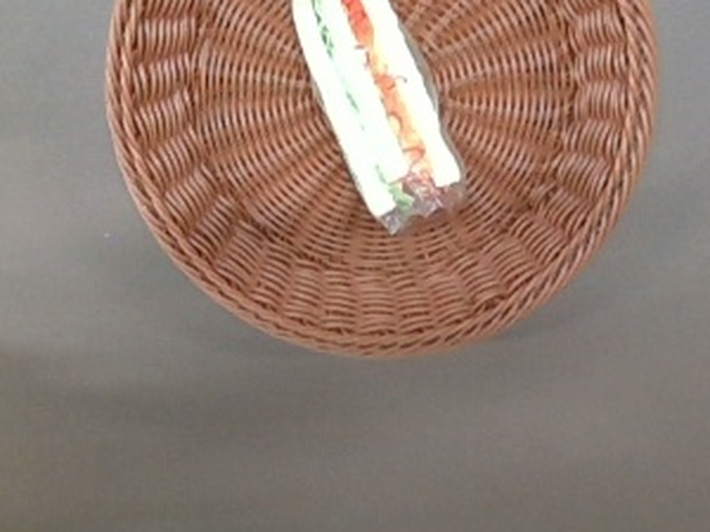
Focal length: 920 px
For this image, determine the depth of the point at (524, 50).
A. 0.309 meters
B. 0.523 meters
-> B. 0.523 meters
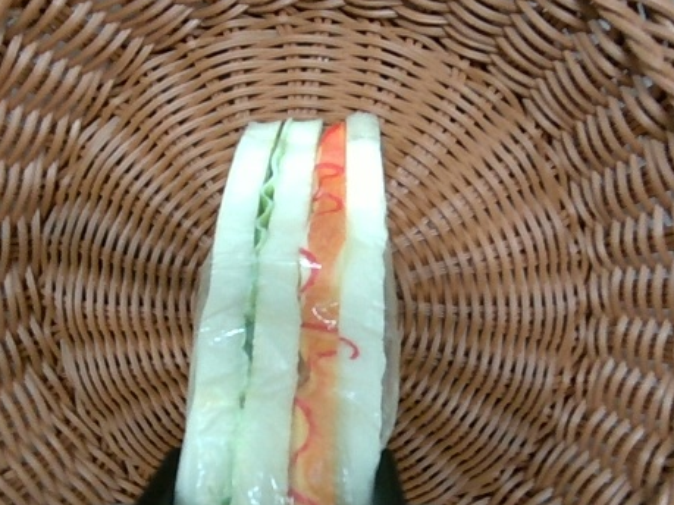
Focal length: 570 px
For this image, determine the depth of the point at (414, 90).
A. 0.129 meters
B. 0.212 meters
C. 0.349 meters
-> B. 0.212 meters
